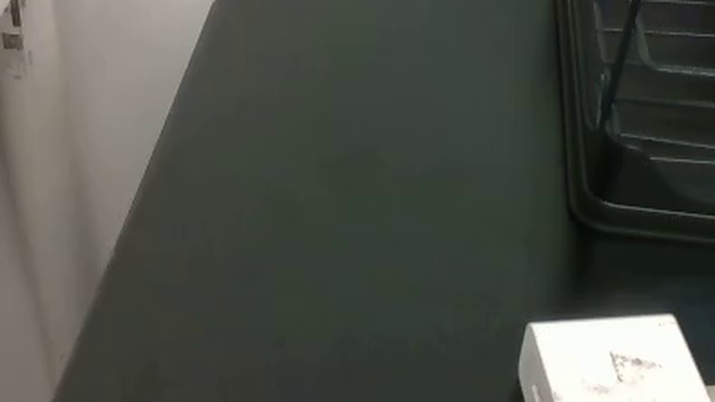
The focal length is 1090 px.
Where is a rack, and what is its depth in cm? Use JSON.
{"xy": [708, 134], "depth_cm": 50.1}
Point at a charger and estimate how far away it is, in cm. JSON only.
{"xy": [616, 393], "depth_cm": 35.8}
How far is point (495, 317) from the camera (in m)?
0.420
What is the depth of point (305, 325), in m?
0.405
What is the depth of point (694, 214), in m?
0.459
